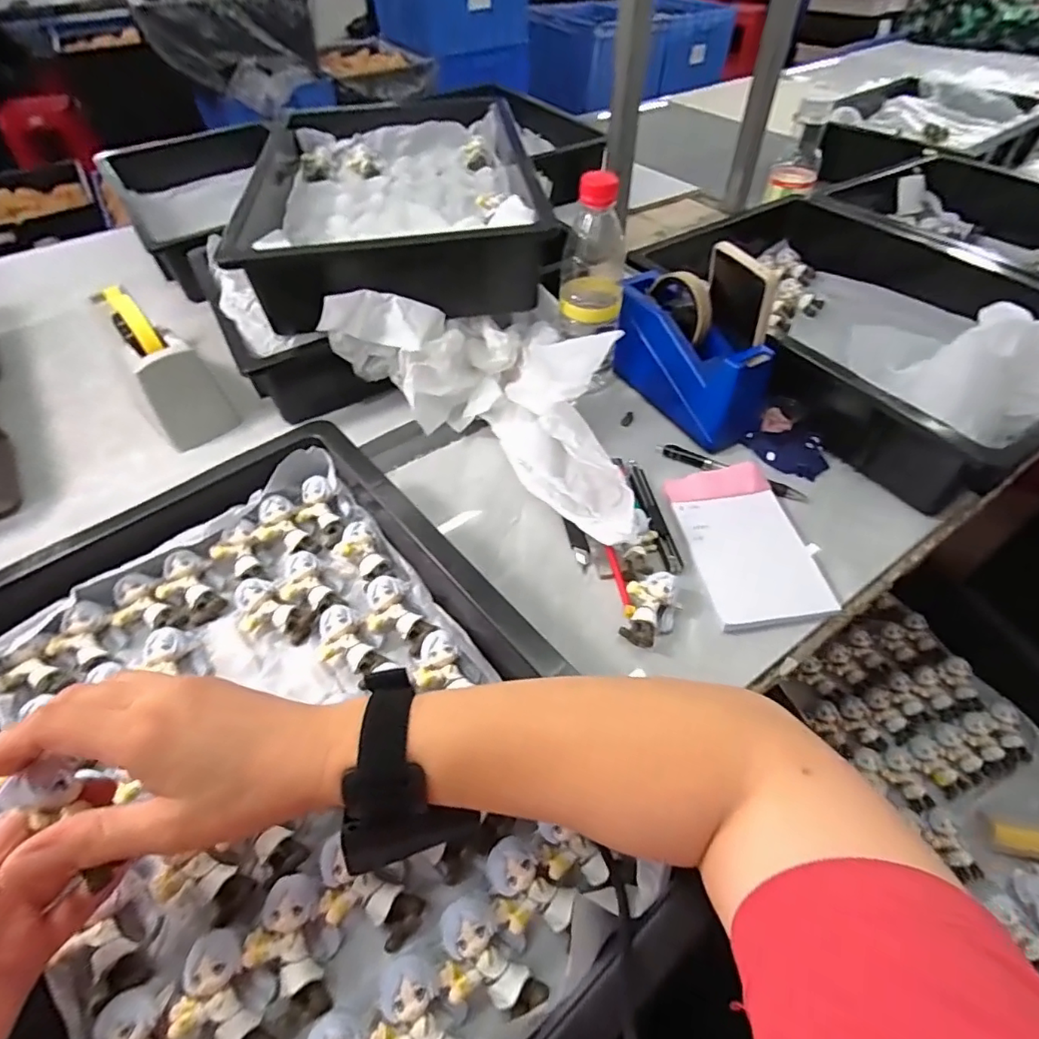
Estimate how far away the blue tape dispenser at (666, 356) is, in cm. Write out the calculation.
Opposite edges: (622, 301), (764, 409)
Physical size ≈ 18.7 cm
Size in pixels = √((764 − 622)² + (409 − 301)²) = 178 px
Focal length ≈ 540 px
Distance = focal length × physical size / size in pixels = 540 × 18.7 / 178 = 56.7 cm
